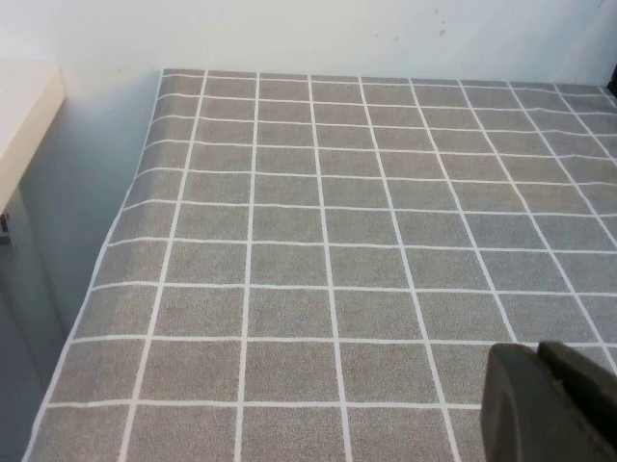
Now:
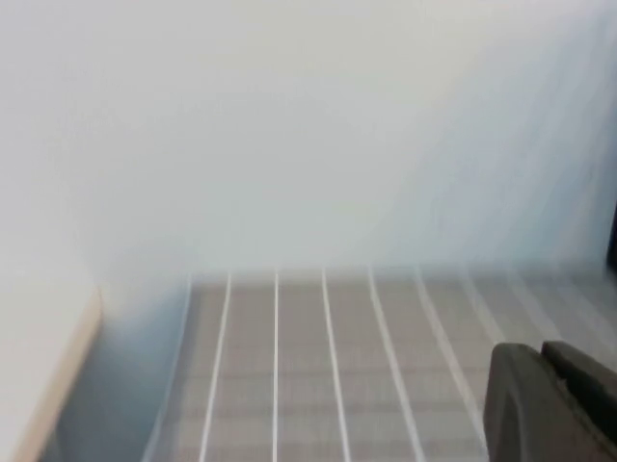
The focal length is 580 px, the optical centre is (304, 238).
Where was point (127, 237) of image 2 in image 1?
[91, 10]
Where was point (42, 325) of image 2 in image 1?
out of view
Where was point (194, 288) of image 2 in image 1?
[167, 79]
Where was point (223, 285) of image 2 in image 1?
[199, 79]
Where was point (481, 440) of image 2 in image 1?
[460, 247]
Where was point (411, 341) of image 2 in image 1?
[398, 151]
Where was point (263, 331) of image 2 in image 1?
[242, 129]
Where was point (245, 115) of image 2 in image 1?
out of view
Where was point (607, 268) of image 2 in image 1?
[608, 94]
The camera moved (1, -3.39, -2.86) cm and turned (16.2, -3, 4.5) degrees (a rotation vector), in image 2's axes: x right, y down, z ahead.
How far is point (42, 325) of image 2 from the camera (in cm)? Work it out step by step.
In image 1: out of view, so can't triangulate
Depth by eye ≈ 57.1 cm
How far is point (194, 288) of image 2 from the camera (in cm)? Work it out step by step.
In image 1: (167, 79)
Lens distortion: small
With the camera's turn undone = (167, 79) rotated by (-16.2, 3, -4.5) degrees = (198, 257)
Disparity in y = 257 - 288 = -31 px
Pixels from centre = 257 - 238 = 19 px
Depth = (focal length × move down - pixels from centre × move ahead) / disparity = (580 × (-3.39) - 19 × (-2.86)) / (-31) = (-1966.2 - (-54.34)) / (-31) = -1911.86 / (-31) = 61.7 cm
